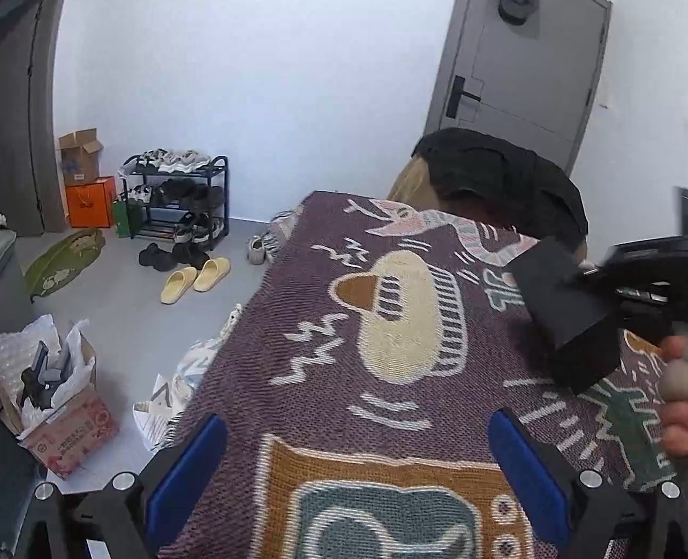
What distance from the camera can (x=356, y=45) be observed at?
1.349m

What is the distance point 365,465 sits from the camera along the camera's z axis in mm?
179

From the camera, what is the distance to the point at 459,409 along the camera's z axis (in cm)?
22.8

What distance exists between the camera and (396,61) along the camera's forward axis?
1.376 metres

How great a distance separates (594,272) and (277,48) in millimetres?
1767

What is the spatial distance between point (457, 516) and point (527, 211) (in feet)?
2.350

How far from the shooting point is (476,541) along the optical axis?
0.455 feet

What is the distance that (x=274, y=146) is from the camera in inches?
66.14

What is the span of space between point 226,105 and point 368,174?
0.890 meters

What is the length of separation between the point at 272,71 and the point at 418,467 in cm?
181.0

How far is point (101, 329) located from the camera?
3.778ft

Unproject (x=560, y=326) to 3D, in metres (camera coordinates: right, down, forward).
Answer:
(0.171, 0.033, 0.219)

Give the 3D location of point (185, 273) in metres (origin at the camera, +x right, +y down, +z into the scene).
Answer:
(-0.778, -0.046, 1.488)

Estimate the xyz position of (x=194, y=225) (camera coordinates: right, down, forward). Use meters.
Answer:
(-0.835, -0.316, 1.692)

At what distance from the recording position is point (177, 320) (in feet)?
4.204

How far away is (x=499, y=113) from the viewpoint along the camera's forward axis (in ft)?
4.724

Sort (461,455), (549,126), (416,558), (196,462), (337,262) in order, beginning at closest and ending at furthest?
(196,462) < (416,558) < (461,455) < (337,262) < (549,126)

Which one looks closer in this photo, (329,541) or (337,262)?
(329,541)

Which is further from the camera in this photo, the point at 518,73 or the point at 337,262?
the point at 518,73

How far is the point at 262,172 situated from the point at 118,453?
1542 millimetres

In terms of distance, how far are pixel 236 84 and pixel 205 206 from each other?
704 millimetres

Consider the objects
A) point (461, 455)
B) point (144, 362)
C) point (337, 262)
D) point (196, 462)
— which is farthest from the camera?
point (144, 362)

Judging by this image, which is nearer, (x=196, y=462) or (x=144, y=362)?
(x=196, y=462)
